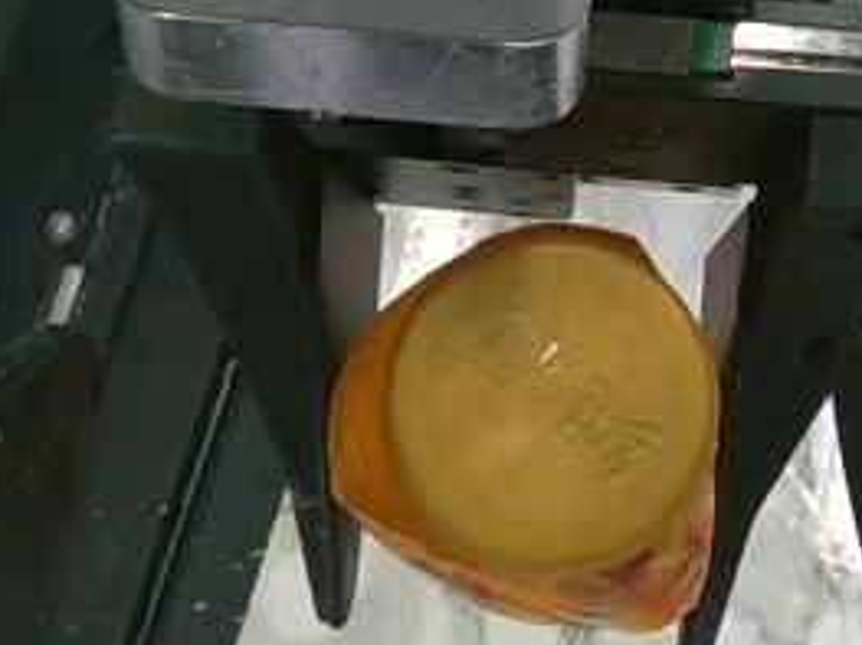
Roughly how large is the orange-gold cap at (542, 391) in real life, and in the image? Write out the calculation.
Actual size: about 3.9 cm
Edge pixels: (457, 264), (644, 544)
Size in pixels = sqrt((644 - 457)^2 + (544 - 264)^2) = 337 px
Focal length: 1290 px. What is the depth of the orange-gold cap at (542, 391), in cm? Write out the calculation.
Depth = focal length * actual size / size in pixels = 1290 * 3.9 / 337 = 14.9 cm
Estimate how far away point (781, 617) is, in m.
0.419
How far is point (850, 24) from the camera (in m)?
0.164
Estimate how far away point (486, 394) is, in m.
0.149
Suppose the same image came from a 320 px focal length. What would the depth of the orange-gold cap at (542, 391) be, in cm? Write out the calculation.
Depth = focal length * actual size / size in pixels = 320 * 3.9 / 337 = 3.7 cm
